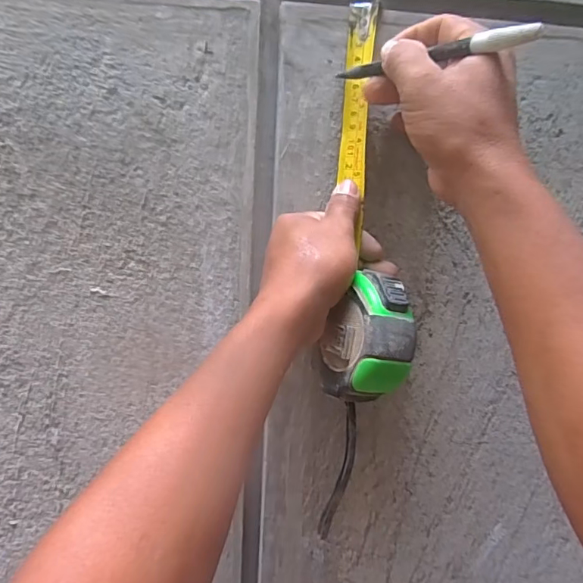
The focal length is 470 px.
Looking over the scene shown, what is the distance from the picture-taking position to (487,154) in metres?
0.271

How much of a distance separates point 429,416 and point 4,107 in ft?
1.383

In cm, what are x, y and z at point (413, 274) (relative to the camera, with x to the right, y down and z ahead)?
(10.3, -1.4, 40.3)

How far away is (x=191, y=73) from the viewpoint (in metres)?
0.363

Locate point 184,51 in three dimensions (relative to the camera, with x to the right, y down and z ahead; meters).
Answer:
(-0.080, -0.178, 0.360)

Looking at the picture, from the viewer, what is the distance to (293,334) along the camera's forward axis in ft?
0.932

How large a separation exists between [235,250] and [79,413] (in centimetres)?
18.5

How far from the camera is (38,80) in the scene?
0.351m

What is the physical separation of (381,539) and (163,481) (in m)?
0.294

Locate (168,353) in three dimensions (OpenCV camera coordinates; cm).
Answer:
(-10.1, 5.1, 38.5)

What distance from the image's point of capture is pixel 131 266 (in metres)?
0.374

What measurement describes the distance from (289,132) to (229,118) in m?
0.048

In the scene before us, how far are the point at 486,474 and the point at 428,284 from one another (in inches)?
7.41

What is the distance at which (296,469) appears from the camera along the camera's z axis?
0.410 metres

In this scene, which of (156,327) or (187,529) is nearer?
(187,529)

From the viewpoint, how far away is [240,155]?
1.225 feet

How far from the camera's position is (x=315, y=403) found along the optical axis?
0.405m

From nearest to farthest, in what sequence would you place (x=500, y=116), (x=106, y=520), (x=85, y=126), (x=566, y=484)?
1. (x=106, y=520)
2. (x=566, y=484)
3. (x=500, y=116)
4. (x=85, y=126)

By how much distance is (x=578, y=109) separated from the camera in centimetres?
40.0

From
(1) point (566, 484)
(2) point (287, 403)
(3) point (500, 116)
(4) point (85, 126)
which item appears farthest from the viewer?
(2) point (287, 403)

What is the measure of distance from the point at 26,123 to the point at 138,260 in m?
0.127

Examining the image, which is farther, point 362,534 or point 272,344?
point 362,534

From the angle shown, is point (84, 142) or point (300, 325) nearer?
point (300, 325)
